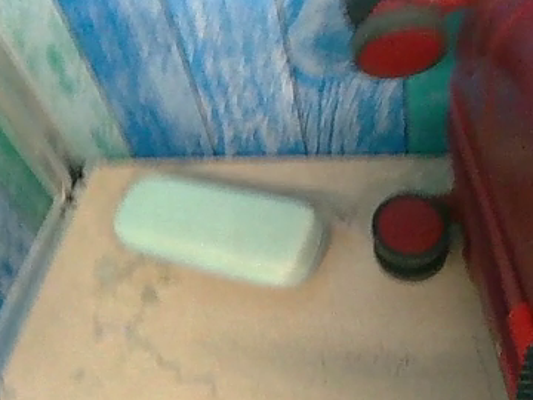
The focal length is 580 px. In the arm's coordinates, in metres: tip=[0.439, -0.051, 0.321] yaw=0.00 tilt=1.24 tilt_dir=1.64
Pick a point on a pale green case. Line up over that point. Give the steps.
Pale green case: pixel (219, 230)
Spot straight below the gripper: below the picture
Gap right in the picture ≈ -0.080 m
Gap up in the picture ≈ 0.247 m
Picture right, in the arm's axes = (cos(yaw), sin(yaw)) = (cos(0.00), sin(0.00)) = (1.000, 0.000)
Picture up, in the arm's axes = (-sin(yaw), cos(yaw)) = (0.000, 1.000)
Move = gap right × picture right + gap up × picture up = -0.080 × (1.000, 0.000) + 0.247 × (0.000, 1.000) = (-0.080, 0.247) m
Target = tip + move = (0.439, -0.051) + (-0.080, 0.247) = (0.359, 0.196) m
Length of the move = √((-0.080)² + 0.247²) = 0.260 m
Lined up before moving (within 0.02 m)? 0.260 ≥ 0.02, so no
